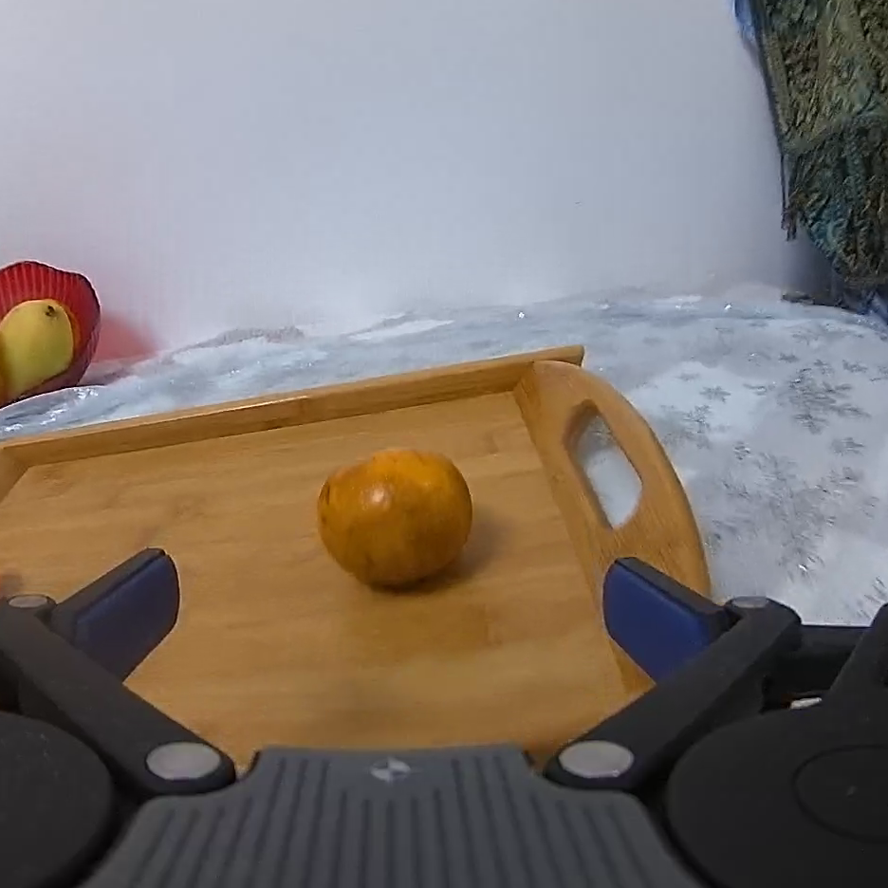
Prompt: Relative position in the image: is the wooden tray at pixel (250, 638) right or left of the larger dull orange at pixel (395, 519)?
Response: Left.

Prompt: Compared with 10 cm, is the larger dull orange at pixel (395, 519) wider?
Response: No.

